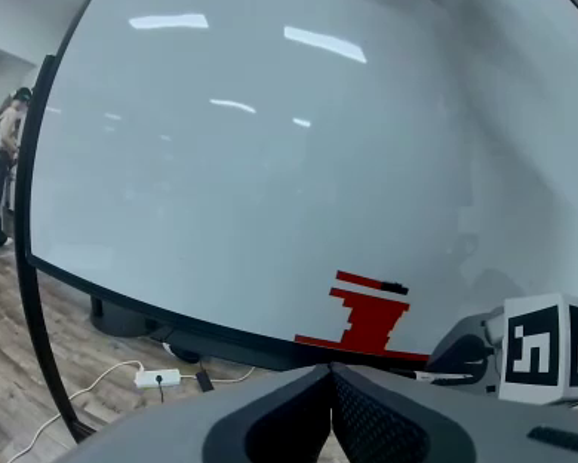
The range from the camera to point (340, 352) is 261 millimetres.
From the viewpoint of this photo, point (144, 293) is 263 millimetres away.
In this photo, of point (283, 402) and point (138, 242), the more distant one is point (138, 242).
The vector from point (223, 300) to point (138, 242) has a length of 125 millimetres.
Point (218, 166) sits 237 millimetres from the camera.
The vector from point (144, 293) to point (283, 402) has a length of 272 millimetres.
